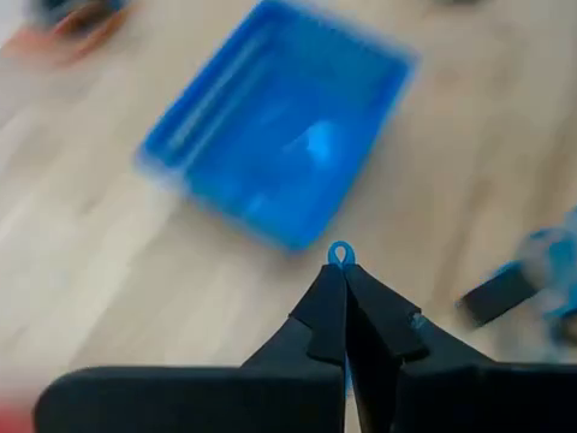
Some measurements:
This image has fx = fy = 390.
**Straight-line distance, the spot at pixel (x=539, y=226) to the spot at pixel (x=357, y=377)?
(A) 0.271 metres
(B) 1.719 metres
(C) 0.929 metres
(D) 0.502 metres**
(A)

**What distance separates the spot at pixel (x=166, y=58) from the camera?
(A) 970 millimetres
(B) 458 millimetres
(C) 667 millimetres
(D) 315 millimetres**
(D)

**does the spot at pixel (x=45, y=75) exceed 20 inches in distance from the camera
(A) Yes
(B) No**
(B)

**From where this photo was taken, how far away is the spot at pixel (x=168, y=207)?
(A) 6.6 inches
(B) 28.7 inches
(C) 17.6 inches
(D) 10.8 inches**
(D)

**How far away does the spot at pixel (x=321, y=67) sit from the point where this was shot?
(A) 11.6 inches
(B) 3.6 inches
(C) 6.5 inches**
(A)

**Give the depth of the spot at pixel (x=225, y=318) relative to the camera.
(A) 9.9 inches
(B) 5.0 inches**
(A)

